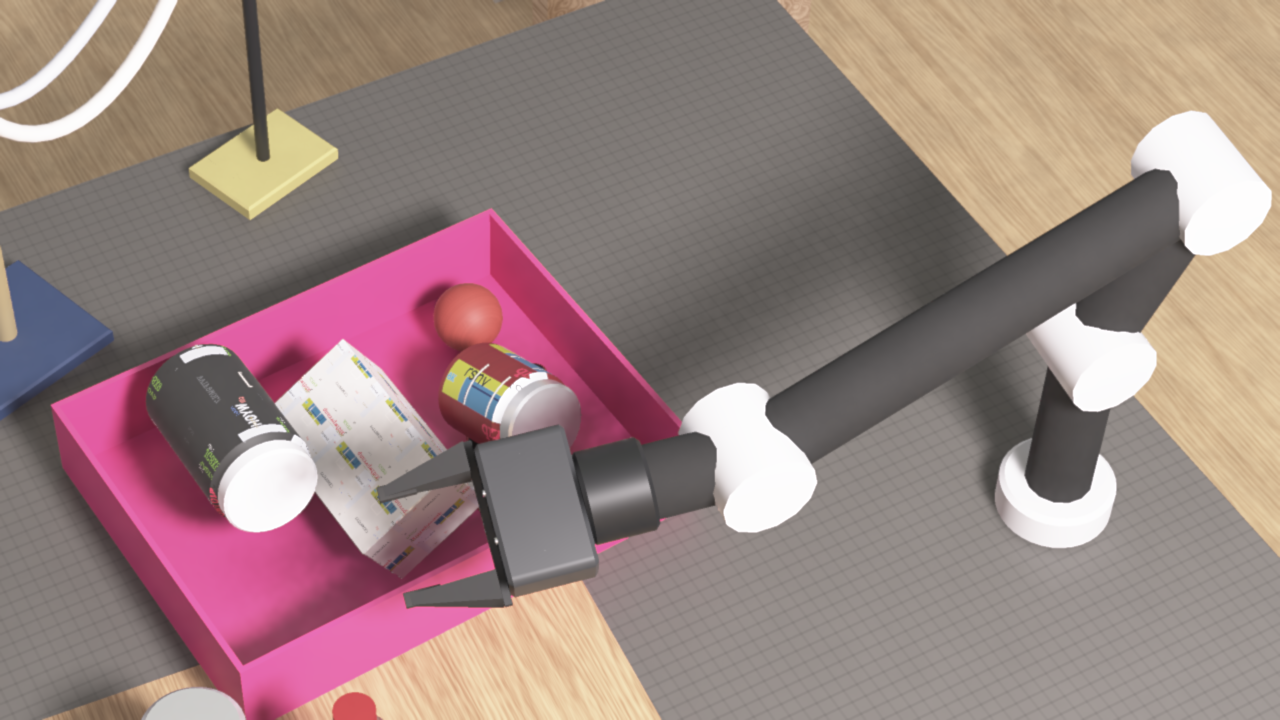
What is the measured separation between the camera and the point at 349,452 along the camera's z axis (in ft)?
6.942

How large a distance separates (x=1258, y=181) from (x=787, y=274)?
0.527 metres

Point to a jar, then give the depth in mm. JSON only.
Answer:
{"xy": [504, 396], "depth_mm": 2127}

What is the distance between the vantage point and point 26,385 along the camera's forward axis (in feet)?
7.324

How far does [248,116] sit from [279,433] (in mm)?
1737

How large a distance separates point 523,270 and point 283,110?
1538 mm

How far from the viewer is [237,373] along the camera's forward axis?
2116 millimetres

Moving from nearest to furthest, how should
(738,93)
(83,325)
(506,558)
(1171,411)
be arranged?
(506,558) → (83,325) → (738,93) → (1171,411)

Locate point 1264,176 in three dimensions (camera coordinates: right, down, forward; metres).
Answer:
(0.837, -0.246, 3.729)

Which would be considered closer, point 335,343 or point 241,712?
point 241,712

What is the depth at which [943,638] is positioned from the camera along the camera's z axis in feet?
6.937

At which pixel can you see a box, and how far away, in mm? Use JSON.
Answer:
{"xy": [370, 453], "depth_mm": 2108}

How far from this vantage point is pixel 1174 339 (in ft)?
11.560

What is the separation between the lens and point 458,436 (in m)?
2.227

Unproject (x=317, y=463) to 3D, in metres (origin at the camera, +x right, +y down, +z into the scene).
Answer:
(-0.246, 0.079, 2.124)

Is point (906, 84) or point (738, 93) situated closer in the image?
point (738, 93)

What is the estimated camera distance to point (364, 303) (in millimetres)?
2275

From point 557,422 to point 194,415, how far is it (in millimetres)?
277

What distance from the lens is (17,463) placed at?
7.209 feet
